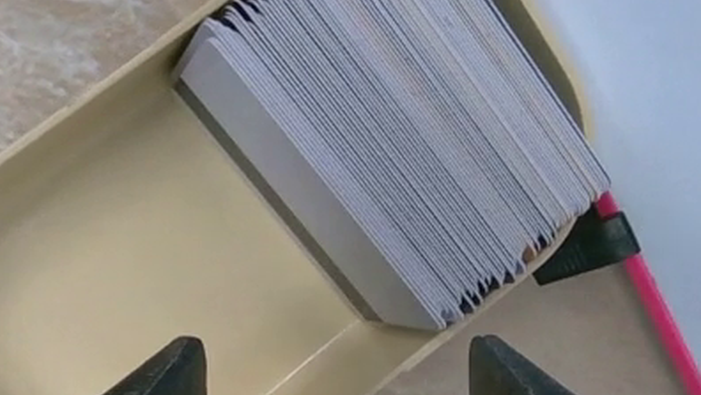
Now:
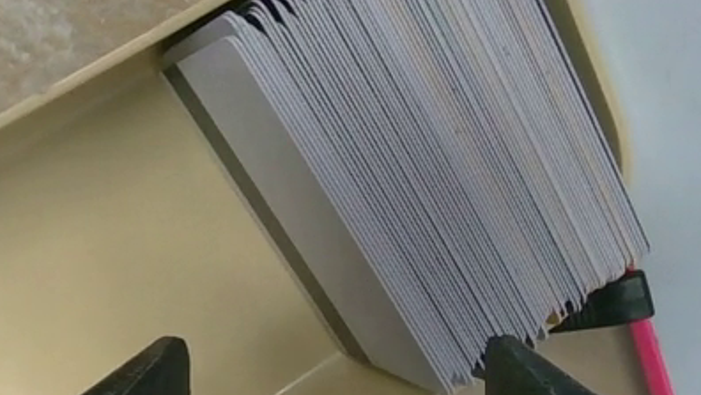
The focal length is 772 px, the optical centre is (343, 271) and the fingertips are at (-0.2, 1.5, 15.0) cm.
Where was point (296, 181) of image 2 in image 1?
[284, 155]
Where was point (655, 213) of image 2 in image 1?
[623, 155]
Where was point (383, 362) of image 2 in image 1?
[390, 316]
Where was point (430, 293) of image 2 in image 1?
[412, 240]
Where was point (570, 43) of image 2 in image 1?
[507, 8]
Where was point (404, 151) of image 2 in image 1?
[369, 116]
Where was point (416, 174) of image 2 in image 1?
[383, 135]
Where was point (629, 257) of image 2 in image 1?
[590, 188]
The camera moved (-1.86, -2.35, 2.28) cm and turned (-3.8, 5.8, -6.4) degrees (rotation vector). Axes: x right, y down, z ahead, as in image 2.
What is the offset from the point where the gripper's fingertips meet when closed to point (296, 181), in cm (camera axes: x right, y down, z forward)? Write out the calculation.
Same point in image 1: (284, 155)
Lens distortion: small
Corrected for the turn = (284, 155) rotated by (3.8, -5.8, 6.4) degrees = (220, 90)
Shift in y = 90 - 181 = -91 px
Pixels from centre = 90 - 271 = -181 px
Depth = (focal length * move down - pixels from centre * move ahead) / shift = (772 * (-2.35) - (-181) * 2.28) / (-91) = (-1814.2 - (-412.68)) / (-91) = -1401.52 / (-91) = 15.4 cm
Right of the camera = (x - centre x) * depth / focal length = (296 - 343) * 15.4 / 772 = -0.9 cm
Down from the camera = (y - centre y) * depth / focal length = (181 - 271) * 15.4 / 772 = -1.8 cm
Offset = (right, down, depth) - fingertips = (-0.9, -1.8, 15.4) - (-0.2, 1.5, 15.0) = (-0.7, -3.3, 0.4) cm
Between the fingers? no
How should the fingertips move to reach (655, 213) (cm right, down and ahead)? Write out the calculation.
Same point in image 1: (623, 155)
Lens distortion: small
Corrected for the turn = (623, 155) rotated by (3.8, -5.8, 6.4) degrees = (554, 134)
Shift in x = 554 - 655 = -101 px
Pixels from centre = 554 - 343 = 211 px
Depth = (focal length * move right - pixels from centre * move ahead) / shift = (772 * (-1.86) - 211 * 2.28) / (-101) = (-1435.92 - 481.08) / (-101) = -1917 / (-101) = 19.0 cm
Right of the camera = (x - centre x) * depth / focal length = (655 - 343) * 19.0 / 772 = 7.7 cm
Down from the camera = (y - centre y) * depth / focal length = (213 - 271) * 19.0 / 772 = -1.4 cm
Offset = (right, down, depth) - fingertips = (7.7, -1.4, 19.0) - (-0.2, 1.5, 15.0) = (7.9, -2.9, 4.0) cm
Between the fingers? no
